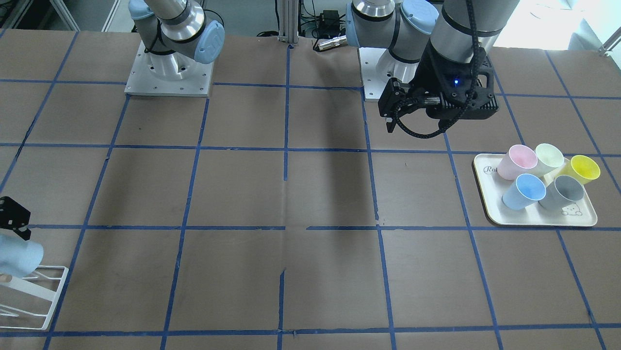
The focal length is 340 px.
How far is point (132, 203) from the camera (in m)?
0.87
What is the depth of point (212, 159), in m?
0.94
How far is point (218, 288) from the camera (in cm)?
77.2
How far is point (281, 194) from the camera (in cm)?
89.9
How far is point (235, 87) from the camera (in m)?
1.08
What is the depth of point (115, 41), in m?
1.16
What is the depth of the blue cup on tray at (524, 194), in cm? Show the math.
Edge pixels: (513, 184), (534, 204)
True span ~ 7.3 cm
Apparent span = sqrt((534 - 513)**2 + (204 - 184)**2) = 29 px
Depth = focal length * true span / apparent span = 340 * 7.3 / 29 = 85.6 cm
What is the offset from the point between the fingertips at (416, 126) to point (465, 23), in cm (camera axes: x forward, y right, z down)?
-20.4, -0.7, -8.4
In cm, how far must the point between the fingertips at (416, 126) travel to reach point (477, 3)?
24.5
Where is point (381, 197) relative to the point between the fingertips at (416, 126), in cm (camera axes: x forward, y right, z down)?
32.6, 0.7, 14.0
